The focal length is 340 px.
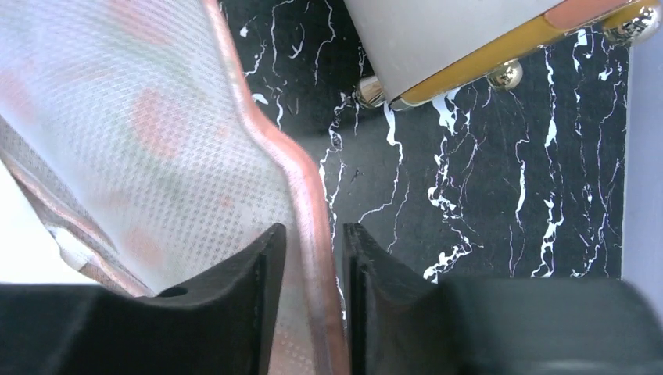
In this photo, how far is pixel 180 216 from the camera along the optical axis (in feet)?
0.491

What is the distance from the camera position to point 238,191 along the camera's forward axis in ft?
0.470

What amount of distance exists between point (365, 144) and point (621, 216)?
309mm

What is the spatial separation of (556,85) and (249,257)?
36.0 centimetres

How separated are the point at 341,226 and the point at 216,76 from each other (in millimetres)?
150

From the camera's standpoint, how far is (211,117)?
0.144 m

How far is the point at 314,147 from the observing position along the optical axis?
0.829ft

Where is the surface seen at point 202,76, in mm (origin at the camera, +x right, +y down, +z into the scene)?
(-55, -49, 144)

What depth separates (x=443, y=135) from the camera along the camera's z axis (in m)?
0.289

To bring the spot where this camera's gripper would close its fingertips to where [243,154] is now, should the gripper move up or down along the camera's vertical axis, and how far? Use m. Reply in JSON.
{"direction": "up", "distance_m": 0.032}

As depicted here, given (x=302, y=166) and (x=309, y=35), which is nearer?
(x=302, y=166)

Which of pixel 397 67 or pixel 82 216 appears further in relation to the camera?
pixel 82 216

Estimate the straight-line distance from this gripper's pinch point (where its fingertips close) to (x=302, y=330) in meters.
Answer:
0.041

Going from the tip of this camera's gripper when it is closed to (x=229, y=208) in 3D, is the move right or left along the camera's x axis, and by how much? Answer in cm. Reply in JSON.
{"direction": "left", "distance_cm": 3.5}

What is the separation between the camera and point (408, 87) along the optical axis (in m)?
0.154

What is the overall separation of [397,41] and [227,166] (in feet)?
0.298

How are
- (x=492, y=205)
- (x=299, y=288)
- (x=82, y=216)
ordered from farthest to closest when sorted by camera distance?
1. (x=492, y=205)
2. (x=82, y=216)
3. (x=299, y=288)

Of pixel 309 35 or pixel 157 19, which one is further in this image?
pixel 309 35

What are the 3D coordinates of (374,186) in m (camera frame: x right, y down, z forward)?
(0.033, -0.004, 0.269)

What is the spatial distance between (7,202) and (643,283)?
567 mm

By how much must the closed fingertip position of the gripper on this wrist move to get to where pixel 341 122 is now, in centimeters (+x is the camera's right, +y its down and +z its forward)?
(1.5, -7.0, 11.0)

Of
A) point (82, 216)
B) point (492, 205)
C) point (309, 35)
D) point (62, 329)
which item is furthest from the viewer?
point (492, 205)

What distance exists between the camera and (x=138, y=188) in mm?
155

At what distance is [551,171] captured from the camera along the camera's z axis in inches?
12.99

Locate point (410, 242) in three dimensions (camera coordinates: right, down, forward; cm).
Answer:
(6.4, 4.2, 27.9)

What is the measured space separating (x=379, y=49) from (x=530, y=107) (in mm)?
227

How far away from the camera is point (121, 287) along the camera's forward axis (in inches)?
7.91
